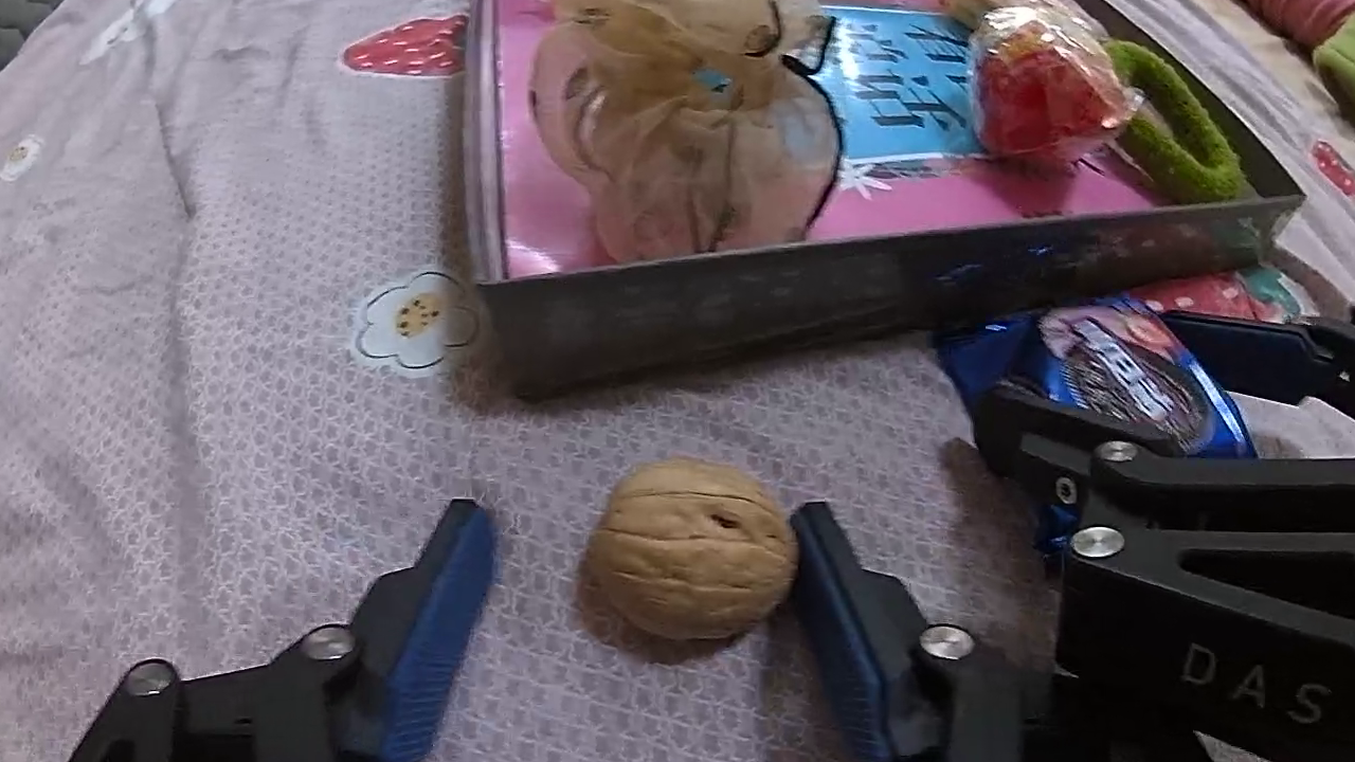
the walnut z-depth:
0.099 m
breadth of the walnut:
0.034 m
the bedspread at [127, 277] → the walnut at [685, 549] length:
0.188 m
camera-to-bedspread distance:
0.159 m
